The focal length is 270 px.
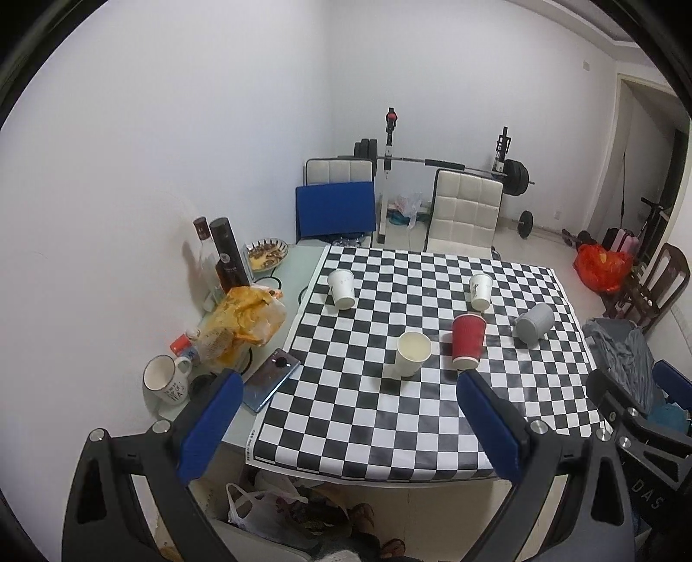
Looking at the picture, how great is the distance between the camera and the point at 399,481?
0.43m

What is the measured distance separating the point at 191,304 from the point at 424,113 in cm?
236.6

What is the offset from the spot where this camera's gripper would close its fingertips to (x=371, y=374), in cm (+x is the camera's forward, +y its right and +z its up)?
(45.9, 5.4, -15.3)

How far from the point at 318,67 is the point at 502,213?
233.6 centimetres

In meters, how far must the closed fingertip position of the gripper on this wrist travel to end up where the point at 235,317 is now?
0.41

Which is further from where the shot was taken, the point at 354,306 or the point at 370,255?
the point at 370,255

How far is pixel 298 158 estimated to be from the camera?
1401 mm

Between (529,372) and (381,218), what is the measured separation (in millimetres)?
2137

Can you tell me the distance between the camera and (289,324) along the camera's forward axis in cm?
70.2

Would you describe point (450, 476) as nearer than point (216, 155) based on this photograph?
Yes

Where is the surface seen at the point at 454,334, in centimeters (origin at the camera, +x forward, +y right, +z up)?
(60.0, 25.6, -10.0)

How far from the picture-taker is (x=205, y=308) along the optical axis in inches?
28.68

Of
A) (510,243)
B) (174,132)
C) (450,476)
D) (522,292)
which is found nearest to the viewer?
(450,476)

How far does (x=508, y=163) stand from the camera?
181.5 centimetres

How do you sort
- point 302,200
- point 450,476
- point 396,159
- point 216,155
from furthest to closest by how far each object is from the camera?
point 396,159, point 302,200, point 216,155, point 450,476

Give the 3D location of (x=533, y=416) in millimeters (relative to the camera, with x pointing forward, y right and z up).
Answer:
(469, 443, -294)

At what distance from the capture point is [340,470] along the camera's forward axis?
0.44 meters

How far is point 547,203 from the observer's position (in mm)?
2264

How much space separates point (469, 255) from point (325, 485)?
1435 mm

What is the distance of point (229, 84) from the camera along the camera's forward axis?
606 mm

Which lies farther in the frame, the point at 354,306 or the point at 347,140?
the point at 347,140

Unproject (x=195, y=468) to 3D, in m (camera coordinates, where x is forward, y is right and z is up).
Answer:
(0.067, -0.054, -0.062)

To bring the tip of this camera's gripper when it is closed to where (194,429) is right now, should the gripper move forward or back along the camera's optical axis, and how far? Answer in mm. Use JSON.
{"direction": "back", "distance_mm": 58}

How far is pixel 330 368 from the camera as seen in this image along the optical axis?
60.1cm

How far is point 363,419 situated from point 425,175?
238.2cm

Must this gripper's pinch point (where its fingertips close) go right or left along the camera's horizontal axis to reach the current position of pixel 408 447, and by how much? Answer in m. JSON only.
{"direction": "right", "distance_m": 0.121}

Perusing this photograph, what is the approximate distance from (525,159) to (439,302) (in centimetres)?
242.2
